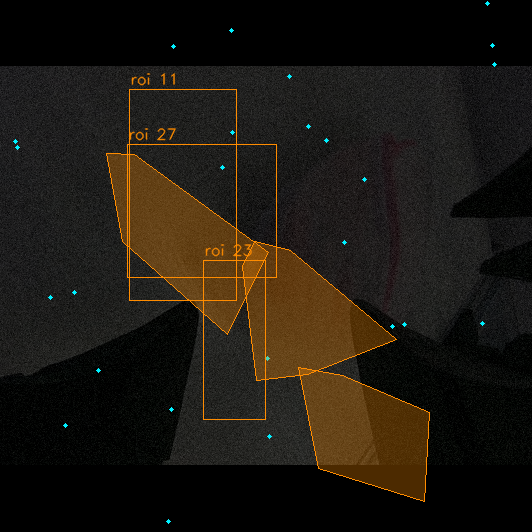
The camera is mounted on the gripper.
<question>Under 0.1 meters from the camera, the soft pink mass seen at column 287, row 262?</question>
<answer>No.</answer>
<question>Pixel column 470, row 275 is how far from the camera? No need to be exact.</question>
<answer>Approx. 0.59 meters.</answer>
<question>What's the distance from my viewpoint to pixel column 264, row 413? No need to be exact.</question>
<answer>Approx. 0.30 meters.</answer>
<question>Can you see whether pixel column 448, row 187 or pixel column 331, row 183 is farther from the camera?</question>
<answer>Pixel column 448, row 187.</answer>
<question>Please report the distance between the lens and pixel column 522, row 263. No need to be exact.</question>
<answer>Approx. 0.25 meters.</answer>
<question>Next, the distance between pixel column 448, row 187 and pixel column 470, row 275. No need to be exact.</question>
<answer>Approx. 0.17 meters.</answer>
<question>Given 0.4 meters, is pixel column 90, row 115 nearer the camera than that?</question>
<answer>Yes.</answer>
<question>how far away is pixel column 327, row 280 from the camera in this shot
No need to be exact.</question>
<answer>Approx. 0.23 meters.</answer>
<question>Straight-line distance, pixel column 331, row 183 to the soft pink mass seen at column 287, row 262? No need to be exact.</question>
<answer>Approx. 0.06 meters.</answer>
